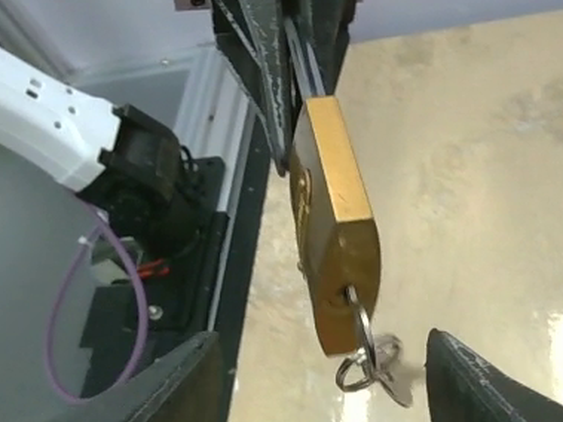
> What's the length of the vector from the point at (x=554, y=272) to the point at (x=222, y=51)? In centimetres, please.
34.0 cm
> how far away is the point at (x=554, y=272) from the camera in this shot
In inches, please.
17.9 in
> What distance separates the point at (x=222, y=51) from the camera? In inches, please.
9.7 in
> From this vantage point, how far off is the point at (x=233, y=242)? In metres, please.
0.589 m
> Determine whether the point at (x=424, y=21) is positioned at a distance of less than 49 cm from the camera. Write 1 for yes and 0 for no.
0
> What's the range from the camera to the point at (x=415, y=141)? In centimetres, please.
57.9 cm
